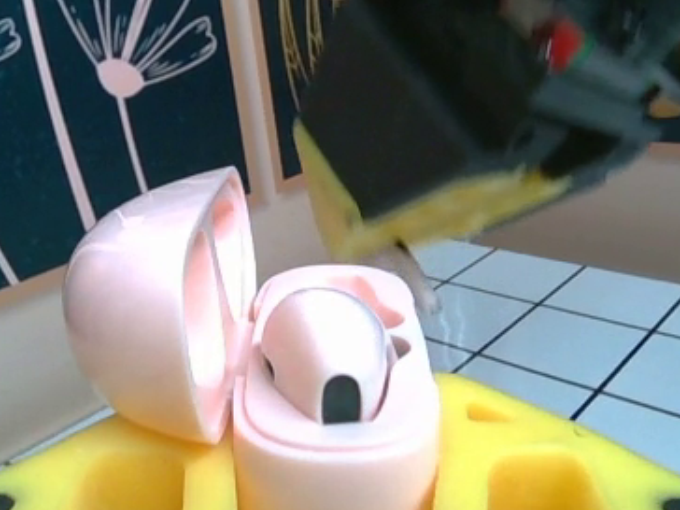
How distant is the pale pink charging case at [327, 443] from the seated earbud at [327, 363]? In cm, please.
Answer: roughly 0.7cm
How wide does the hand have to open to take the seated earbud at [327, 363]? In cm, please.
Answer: 1.4cm, roughly.
